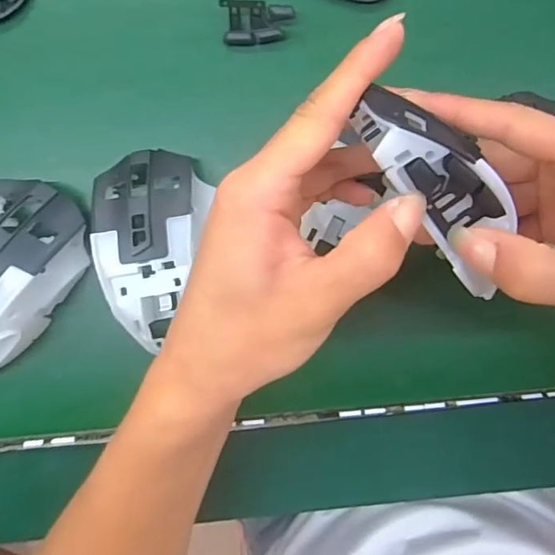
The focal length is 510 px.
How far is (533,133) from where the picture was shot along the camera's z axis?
7.15 inches

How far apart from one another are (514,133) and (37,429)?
0.306 m

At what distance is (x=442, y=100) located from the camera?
195 millimetres

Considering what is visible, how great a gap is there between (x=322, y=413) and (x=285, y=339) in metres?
0.150

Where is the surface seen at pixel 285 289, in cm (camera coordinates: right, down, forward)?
(0.4, 0.3, 18.0)

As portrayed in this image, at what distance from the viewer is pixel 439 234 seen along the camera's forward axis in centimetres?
19.5

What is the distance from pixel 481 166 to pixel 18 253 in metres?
0.242

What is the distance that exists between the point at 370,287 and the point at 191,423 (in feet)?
0.277

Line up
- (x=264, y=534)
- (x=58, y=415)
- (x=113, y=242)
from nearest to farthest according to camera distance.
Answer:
(x=113, y=242), (x=58, y=415), (x=264, y=534)

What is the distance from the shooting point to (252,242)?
0.589ft

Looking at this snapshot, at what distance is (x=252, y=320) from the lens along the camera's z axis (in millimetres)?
184

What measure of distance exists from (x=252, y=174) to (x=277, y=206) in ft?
0.049

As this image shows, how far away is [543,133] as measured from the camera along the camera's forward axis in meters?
0.181

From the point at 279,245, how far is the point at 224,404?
0.208ft

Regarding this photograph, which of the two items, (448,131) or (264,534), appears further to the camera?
(264,534)

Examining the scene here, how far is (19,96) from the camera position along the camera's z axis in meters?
0.319

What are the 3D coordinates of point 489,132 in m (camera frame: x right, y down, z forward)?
(0.087, -0.059, 0.190)

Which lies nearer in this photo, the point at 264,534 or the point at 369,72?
the point at 369,72

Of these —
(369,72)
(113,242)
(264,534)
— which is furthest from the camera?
(264,534)

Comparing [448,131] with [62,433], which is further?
[62,433]

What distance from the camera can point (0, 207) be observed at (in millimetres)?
299

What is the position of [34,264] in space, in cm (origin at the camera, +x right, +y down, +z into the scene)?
(-12.7, -1.1, 29.5)

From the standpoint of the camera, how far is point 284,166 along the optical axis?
17.9cm
